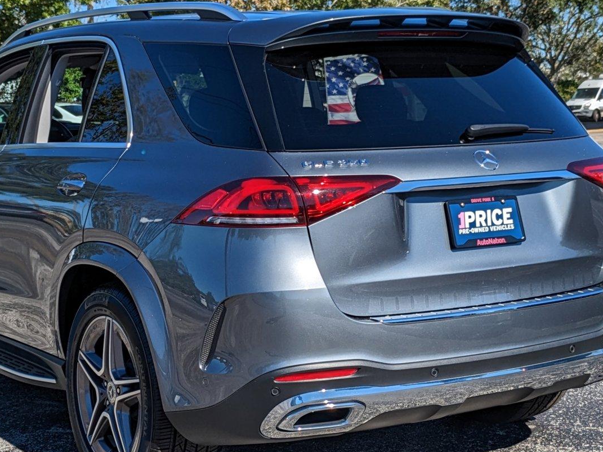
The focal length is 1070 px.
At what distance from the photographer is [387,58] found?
12.5 feet

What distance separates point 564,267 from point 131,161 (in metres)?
1.60

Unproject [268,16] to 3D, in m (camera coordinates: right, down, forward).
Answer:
(-0.12, -0.77, 3.94)

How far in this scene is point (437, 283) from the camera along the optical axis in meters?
3.53

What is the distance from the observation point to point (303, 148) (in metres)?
3.46

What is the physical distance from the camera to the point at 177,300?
3.52m

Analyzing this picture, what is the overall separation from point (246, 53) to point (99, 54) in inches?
39.5

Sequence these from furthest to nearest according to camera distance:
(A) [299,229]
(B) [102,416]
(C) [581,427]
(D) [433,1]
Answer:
(D) [433,1]
(C) [581,427]
(B) [102,416]
(A) [299,229]

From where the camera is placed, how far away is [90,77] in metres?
4.51

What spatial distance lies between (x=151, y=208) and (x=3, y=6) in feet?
115

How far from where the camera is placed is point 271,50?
3.67 metres

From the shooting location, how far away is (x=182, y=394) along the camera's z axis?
3.53 meters

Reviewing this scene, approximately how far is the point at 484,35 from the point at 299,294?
136 cm

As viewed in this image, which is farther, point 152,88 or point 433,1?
point 433,1

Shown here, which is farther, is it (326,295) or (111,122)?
(111,122)

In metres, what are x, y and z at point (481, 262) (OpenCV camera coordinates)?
(0.60, 0.12, 3.60)

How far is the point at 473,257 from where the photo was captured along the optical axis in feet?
11.8

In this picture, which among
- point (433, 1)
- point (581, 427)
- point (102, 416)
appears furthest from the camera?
point (433, 1)

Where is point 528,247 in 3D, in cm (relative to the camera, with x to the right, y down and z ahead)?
(78, 7, 373)

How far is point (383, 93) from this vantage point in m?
3.73

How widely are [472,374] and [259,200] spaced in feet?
3.03

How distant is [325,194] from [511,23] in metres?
1.20
